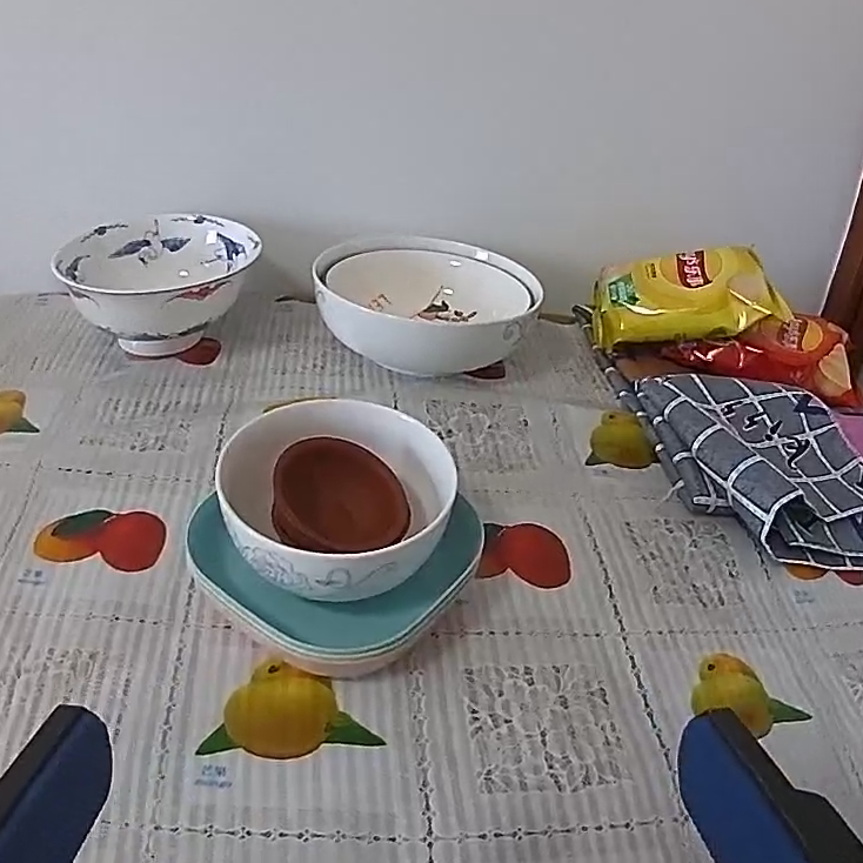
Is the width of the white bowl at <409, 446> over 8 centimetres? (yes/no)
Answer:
Yes
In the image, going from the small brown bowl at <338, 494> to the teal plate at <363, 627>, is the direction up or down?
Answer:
down
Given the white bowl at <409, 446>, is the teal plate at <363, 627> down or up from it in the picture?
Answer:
down
